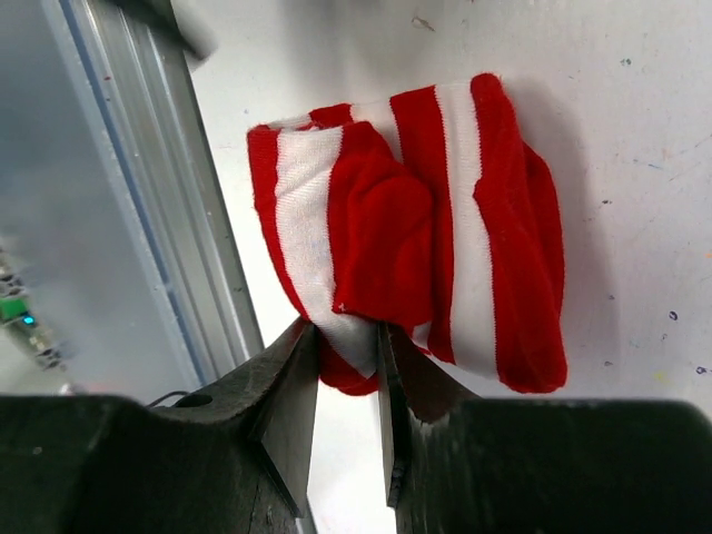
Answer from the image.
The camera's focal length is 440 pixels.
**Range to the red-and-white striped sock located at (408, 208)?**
11.2 centimetres

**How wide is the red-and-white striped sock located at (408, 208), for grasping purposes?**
7.4 centimetres

